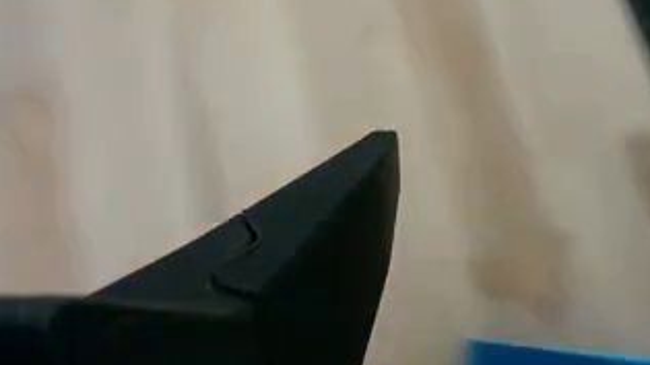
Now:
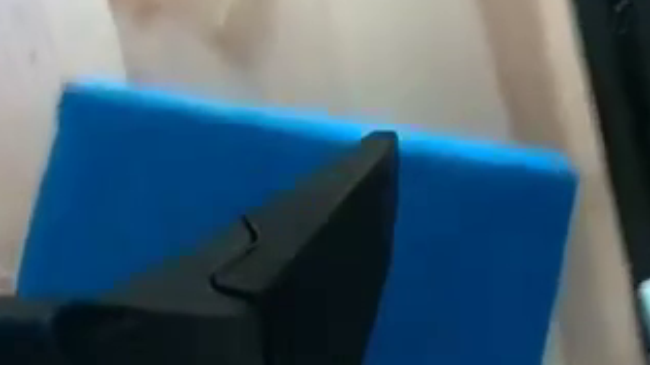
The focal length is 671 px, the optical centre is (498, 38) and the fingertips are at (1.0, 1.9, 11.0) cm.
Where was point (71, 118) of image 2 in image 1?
[476, 360]
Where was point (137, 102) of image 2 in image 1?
[510, 345]
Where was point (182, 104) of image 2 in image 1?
[533, 346]
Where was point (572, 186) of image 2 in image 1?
out of view
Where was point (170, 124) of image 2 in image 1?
[531, 361]
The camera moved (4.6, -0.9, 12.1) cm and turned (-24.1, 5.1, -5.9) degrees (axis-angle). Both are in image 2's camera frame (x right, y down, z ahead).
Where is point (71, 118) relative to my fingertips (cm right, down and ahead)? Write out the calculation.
In image 1: (476, 360)
Lens distortion: small
Corrected for the turn = (476, 360) rotated by (24.1, -5.1, 5.9) degrees = (404, 51)
Disparity in x = 404 - 71 = 333 px
Pixels from centre = 404 - 498 = -94 px
Depth = (focal length * move right - pixels from centre * move ahead) / disparity = (671 * 4.6 - (-94) * 12.1) / 333 = (3086.6 - (-1137.4)) / 333 = 4224 / 333 = 12.7 cm
Right of the camera = (x - centre x) * depth / focal length = (71 - 498) * 12.7 / 671 = -8.1 cm
Down from the camera = (y - centre y) * depth / focal length = (118 - 38) * 12.7 / 671 = 1.5 cm
From the fingertips = (right, down, depth) - fingertips = (-8.1, 1.5, 12.7) - (1.0, 1.9, 11.0) = (-9.1, -0.4, 1.7) cm
Between the fingers? no
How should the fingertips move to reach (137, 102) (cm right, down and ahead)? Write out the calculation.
In image 1: (510, 345)
Lens distortion: small
Corrected for the turn = (510, 345) rotated by (24.1, -5.1, 5.9) degrees = (436, 41)
Disparity in x = 436 - 137 = 299 px
Pixels from centre = 436 - 498 = -62 px
Depth = (focal length * move right - pixels from centre * move ahead) / disparity = (671 * 4.6 - (-62) * 12.1) / 299 = (3086.6 - (-750.2)) / 299 = 3836.8 / 299 = 12.8 cm
Right of the camera = (x - centre x) * depth / focal length = (137 - 498) * 12.8 / 671 = -6.9 cm
Down from the camera = (y - centre y) * depth / focal length = (102 - 38) * 12.8 / 671 = 1.2 cm
From the fingertips = (right, down, depth) - fingertips = (-6.9, 1.2, 12.8) - (1.0, 1.9, 11.0) = (-7.9, -0.7, 1.8) cm
Between the fingers? no
